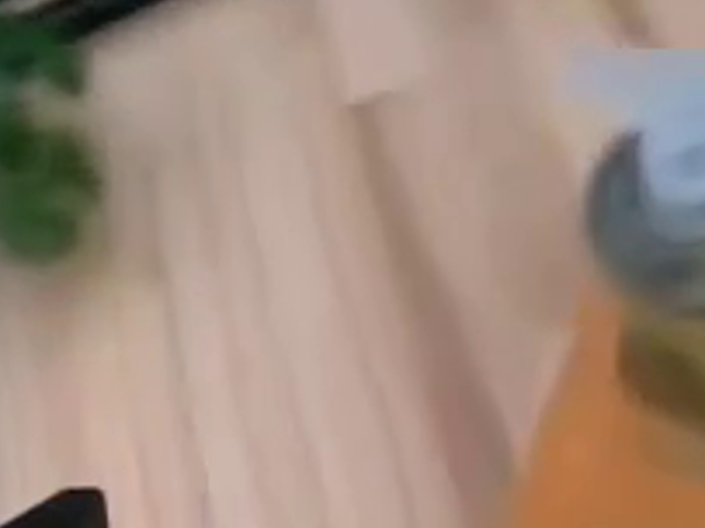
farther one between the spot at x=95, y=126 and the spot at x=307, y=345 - the spot at x=95, y=126
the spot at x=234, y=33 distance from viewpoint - 625mm
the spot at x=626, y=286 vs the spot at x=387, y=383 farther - the spot at x=387, y=383
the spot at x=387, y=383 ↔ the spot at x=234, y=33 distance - 226mm
